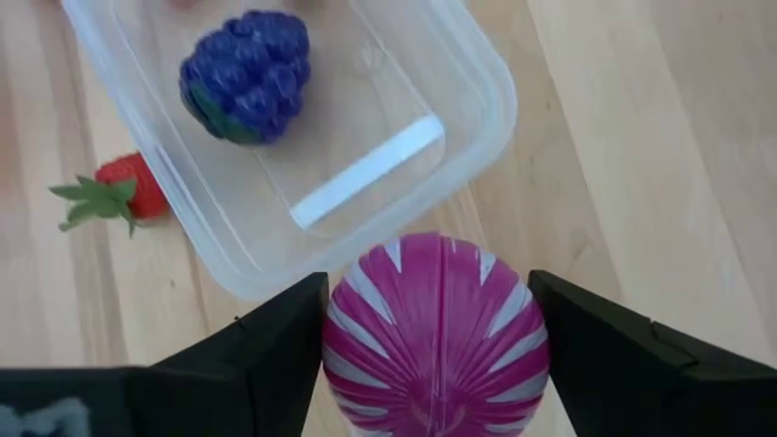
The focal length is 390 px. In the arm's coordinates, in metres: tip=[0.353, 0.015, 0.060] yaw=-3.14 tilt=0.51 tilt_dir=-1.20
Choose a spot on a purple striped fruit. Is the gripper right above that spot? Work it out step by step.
Purple striped fruit: at (437, 317)
Spot straight below the gripper: (428, 287)
Offset right in the image: about 0.005 m
Offset up in the image: about -0.005 m
Image right, in the arm's axes = (cos(yaw), sin(yaw)) = (cos(-3.14), sin(-3.14)) = (-1.000, -0.002)
Image up, in the arm's axes = (-sin(yaw), cos(yaw)) = (0.002, -1.000)
Move = offset right * image right + offset up * image up = 0.005 * (-1.000, -0.002) + (-0.005) * (0.002, -1.000) = (-0.005, 0.005) m
Goal = tip + move = (0.353, 0.015) + (-0.005, 0.005) = (0.348, 0.020) m
Length of the move = sqrt((-0.005)^2 + 0.005^2) = 0.007 m
Lined up (within 0.02 m)? 0.007 < 0.02, so yes
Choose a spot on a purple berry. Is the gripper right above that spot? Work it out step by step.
Purple berry: at (249, 75)
Spot straight below the gripper: (428, 287)
Offset right in the image: about -0.071 m
Offset up in the image: about 0.078 m
Image right, in the arm's axes = (cos(yaw), sin(yaw)) = (cos(-3.14), sin(-3.14)) = (-1.000, -0.002)
Image up, in the arm's axes = (-sin(yaw), cos(yaw)) = (0.002, -1.000)
Move = offset right * image right + offset up * image up = -0.071 * (-1.000, -0.002) + 0.078 * (0.002, -1.000) = (0.071, -0.078) m
Goal = tip + move = (0.353, 0.015) + (0.071, -0.078) = (0.424, -0.063) m
Length of the move = sqrt(0.071^2 + (-0.078)^2) = 0.105 m
Lined up (within 0.02 m)? 0.105 >= 0.02, so no
